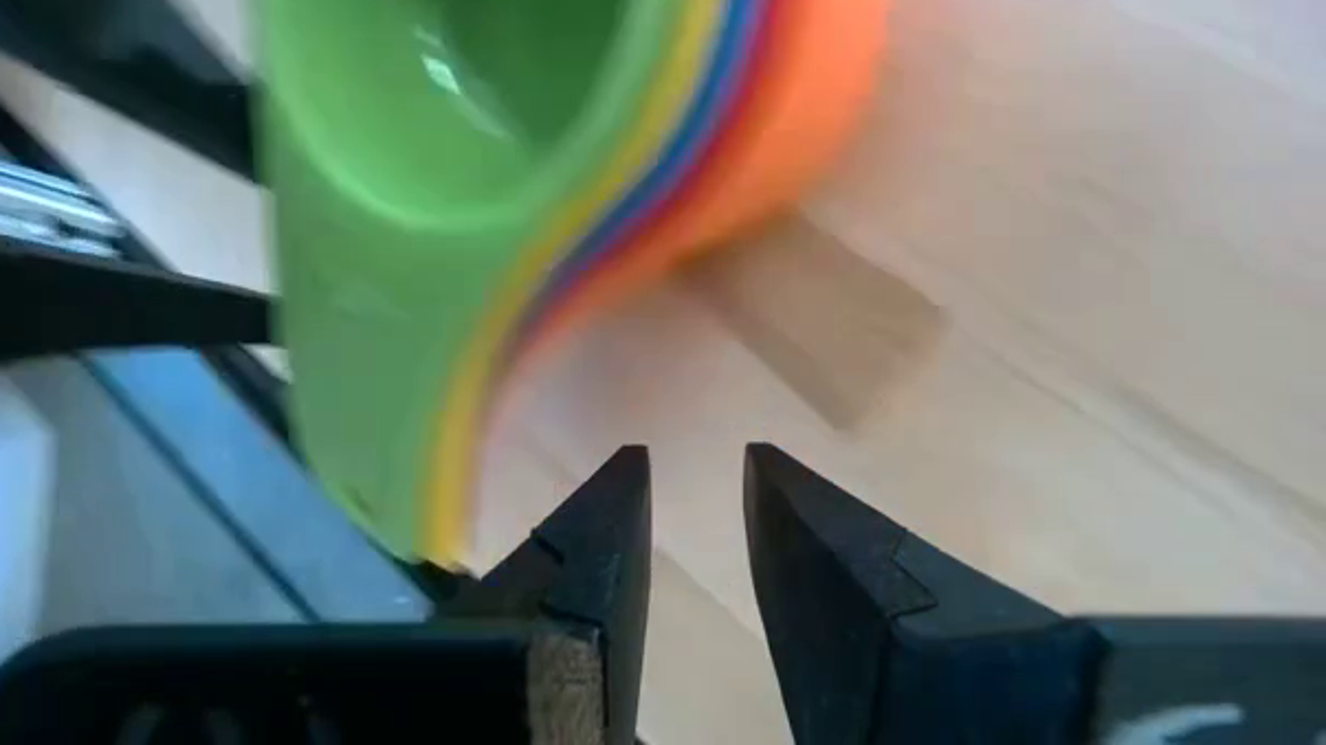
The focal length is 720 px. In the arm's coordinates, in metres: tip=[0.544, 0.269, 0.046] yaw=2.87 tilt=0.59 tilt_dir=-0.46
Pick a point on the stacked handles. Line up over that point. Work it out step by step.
Stacked handles: pixel (458, 471)
Spot straight below the gripper: (801, 404)
Error right in the image ≈ -0.034 m
Error up in the image ≈ -0.001 m
Image right, in the arm's axes = (cos(yaw), sin(yaw)) = (cos(2.87), sin(2.87)) = (-0.963, 0.268)
Image up, in the arm's axes = (-sin(yaw), cos(yaw)) = (-0.268, -0.963)
Move = error right × image right + error up × image up = -0.034 × (-0.963, 0.268) + (-0.001) × (-0.268, -0.963) = (0.033, -0.008) m
Target = tip + move = (0.544, 0.269) + (0.033, -0.008) = (0.577, 0.261) m
Length of the move = √(0.033² + (-0.008)²) = 0.034 m
Already lined up (within 0.02 m)? 0.034 ≥ 0.02, so no
